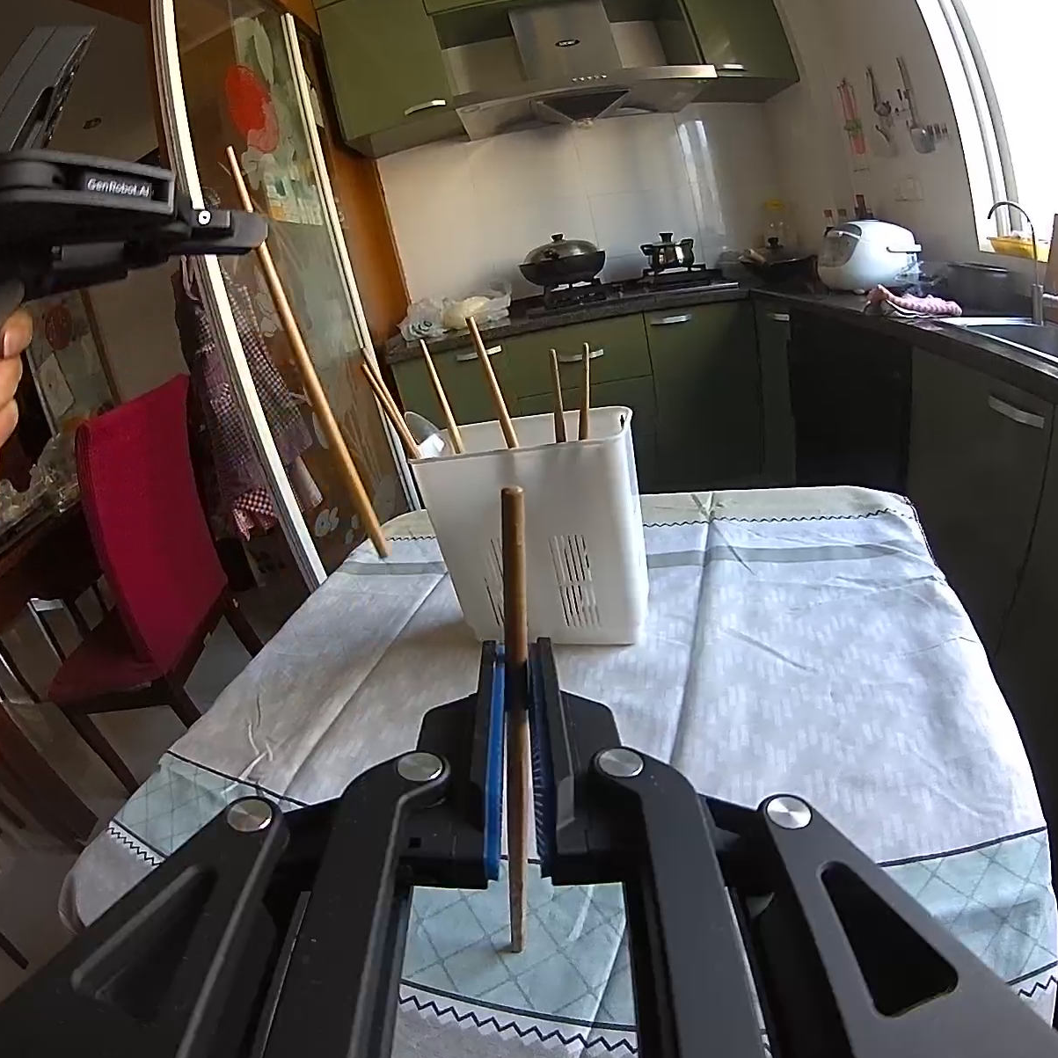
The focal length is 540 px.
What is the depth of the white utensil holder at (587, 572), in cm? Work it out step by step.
Actual size ≈ 13.8 cm
Edges: (439, 542), (641, 523)
Size in pixels = √((641 - 439)² + (542 - 523)²) = 203 px
Depth = focal length × actual size / size in pixels = 540 × 13.8 / 203 = 36.7 cm
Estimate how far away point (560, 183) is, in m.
1.914
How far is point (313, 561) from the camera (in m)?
1.095
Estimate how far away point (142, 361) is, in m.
2.347
